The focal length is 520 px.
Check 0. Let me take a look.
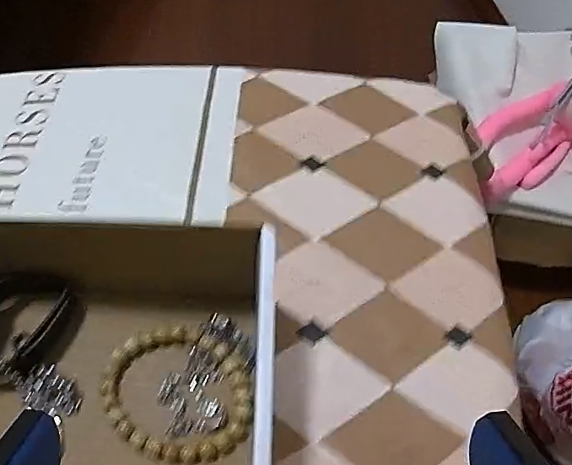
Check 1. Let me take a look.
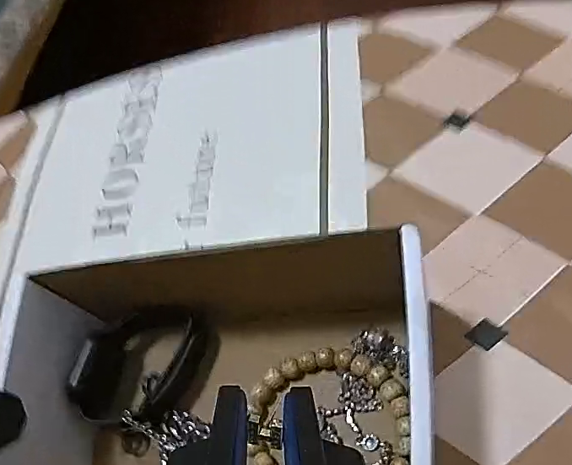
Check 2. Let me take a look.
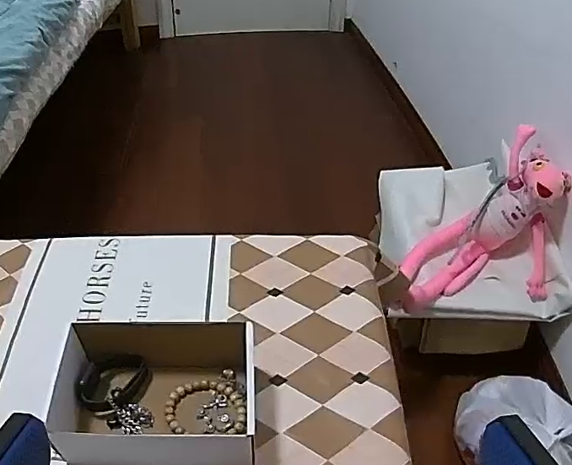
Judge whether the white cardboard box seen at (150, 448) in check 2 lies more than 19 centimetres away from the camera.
yes
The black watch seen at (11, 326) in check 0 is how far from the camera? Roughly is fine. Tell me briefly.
Maybe 27 centimetres.
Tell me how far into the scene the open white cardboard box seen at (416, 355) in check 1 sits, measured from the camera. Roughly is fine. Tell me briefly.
I'd estimate 15 centimetres.
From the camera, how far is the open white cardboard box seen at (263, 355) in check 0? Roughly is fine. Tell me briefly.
It's 20 centimetres away.
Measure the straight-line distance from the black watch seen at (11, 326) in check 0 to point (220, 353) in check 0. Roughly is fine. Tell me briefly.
Best guess: 12 centimetres.
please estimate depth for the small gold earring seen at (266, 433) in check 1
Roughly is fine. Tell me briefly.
Around 22 centimetres.
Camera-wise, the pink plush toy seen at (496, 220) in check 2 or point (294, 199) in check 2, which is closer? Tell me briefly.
Looks like the pink plush toy seen at (496, 220) in check 2.
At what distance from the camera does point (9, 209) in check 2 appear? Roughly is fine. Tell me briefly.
It's roughly 142 centimetres from the lens.
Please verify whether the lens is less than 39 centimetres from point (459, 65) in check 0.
no
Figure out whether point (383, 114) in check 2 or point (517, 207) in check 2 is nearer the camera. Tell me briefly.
point (517, 207) in check 2
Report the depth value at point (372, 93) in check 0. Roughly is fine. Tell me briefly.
39 centimetres or so.
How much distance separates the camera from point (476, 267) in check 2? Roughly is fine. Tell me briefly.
Approximately 99 centimetres.
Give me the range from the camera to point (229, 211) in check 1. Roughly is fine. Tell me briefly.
About 29 centimetres.
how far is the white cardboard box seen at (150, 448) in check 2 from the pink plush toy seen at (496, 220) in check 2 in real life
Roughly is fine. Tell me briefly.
81 centimetres
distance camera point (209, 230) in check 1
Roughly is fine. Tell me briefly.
It's about 29 centimetres away.
